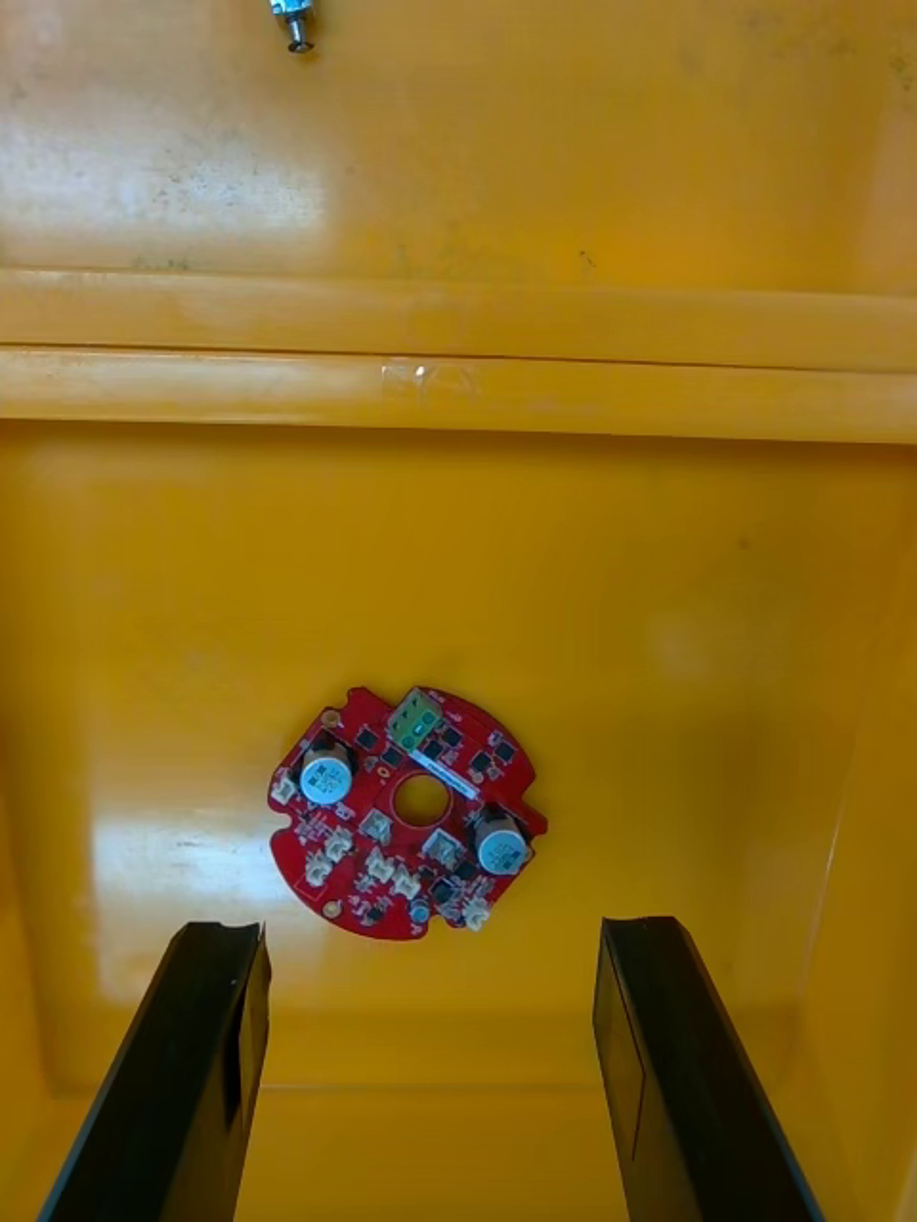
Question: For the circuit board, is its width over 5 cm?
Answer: Yes.

